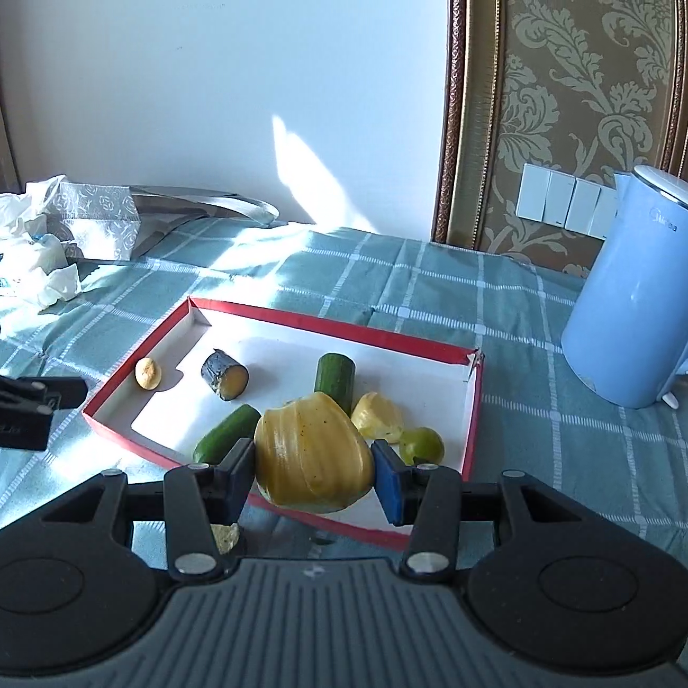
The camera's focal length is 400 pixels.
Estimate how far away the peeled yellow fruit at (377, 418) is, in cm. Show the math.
True size ≈ 4.2 cm
Endpoints: (355, 406), (401, 431)
Apparent size = sqrt((401 - 355)^2 + (431 - 406)^2) = 52 px
Distance = focal length * true size / apparent size = 400 * 4.2 / 52 = 32.3 cm
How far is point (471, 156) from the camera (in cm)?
50.4
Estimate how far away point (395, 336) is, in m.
0.368
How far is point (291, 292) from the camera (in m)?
0.477
